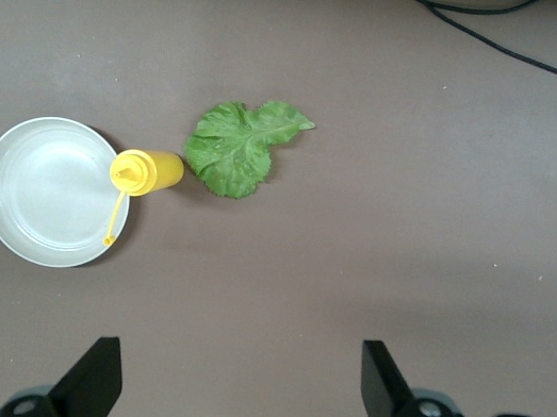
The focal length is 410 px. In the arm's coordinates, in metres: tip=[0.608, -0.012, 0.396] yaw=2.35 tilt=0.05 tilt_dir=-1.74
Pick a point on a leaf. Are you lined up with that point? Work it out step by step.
Leaf: at (232, 138)
Going straight down, the gripper lands at: (270, 221)
Gap right in the image ≈ -0.047 m
Gap up in the image ≈ 0.110 m
Image right, in the arm's axes = (cos(yaw), sin(yaw)) = (cos(2.35), sin(2.35)) = (-0.703, 0.711)
Image up, in the arm's axes = (-sin(yaw), cos(yaw)) = (-0.711, -0.703)
Move = gap right × image right + gap up × image up = -0.047 × (-0.703, 0.711) + 0.110 × (-0.711, -0.703) = (-0.045, -0.111) m
Goal = tip + move = (0.608, -0.012) + (-0.045, -0.111) = (0.563, -0.123) m
Distance to move = √((-0.045)² + (-0.111)²) = 0.120 m
Lined up (within 0.02 m)? 0.120 ≥ 0.02, so no
